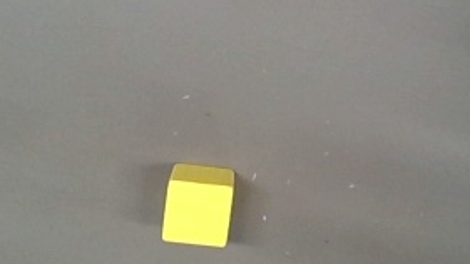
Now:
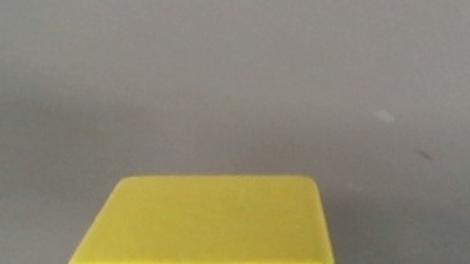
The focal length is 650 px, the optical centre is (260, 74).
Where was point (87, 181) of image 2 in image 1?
[47, 142]
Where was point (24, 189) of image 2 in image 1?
[16, 149]
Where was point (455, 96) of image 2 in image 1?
[221, 87]
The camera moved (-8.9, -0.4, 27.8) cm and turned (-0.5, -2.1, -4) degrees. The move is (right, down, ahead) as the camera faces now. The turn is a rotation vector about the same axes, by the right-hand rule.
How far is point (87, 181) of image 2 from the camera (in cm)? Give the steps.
In image 1: (47, 142)
Lens distortion: small
With the camera's turn undone = (47, 142) rotated by (0.5, 2.1, 4) degrees = (69, 122)
Shift in y = 122 - 181 = -59 px
Pixels from centre = 122 - 74 = 48 px
Depth = (focal length × move down - pixels from centre × move ahead) / shift = (650 × (-0.4) - 48 × 27.8) / (-59) = (-260 - 1334.4) / (-59) = -1594.4 / (-59) = 27.0 cm
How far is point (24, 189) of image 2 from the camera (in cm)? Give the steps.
In image 1: (16, 149)
Lens distortion: small
With the camera's turn undone = (16, 149) rotated by (0.5, 2.1, 4) degrees = (39, 126)
Shift in y = 126 - 189 = -63 px
Pixels from centre = 126 - 74 = 52 px
Depth = (focal length × move down - pixels from centre × move ahead) / shift = (650 × (-0.4) - 52 × 27.8) / (-63) = (-260 - 1445.6) / (-63) = -1705.6 / (-63) = 27.1 cm
